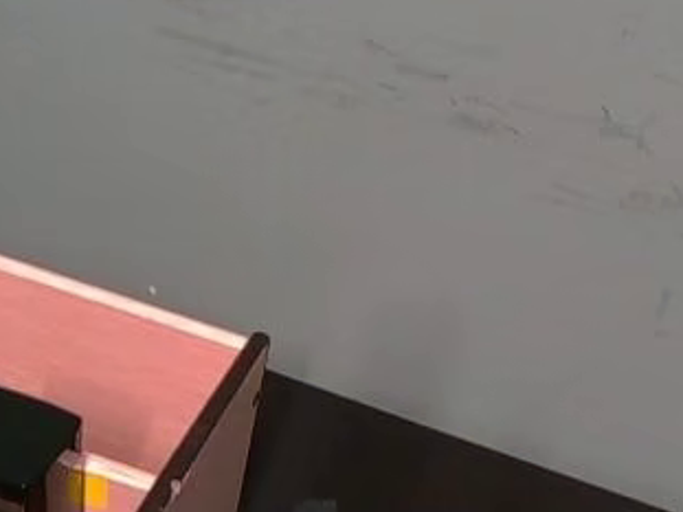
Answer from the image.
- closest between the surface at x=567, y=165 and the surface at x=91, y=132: the surface at x=567, y=165
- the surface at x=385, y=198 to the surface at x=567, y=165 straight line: 0.090 metres
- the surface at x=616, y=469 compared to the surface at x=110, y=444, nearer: the surface at x=110, y=444
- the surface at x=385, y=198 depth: 0.417 metres
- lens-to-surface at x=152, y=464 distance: 0.315 metres
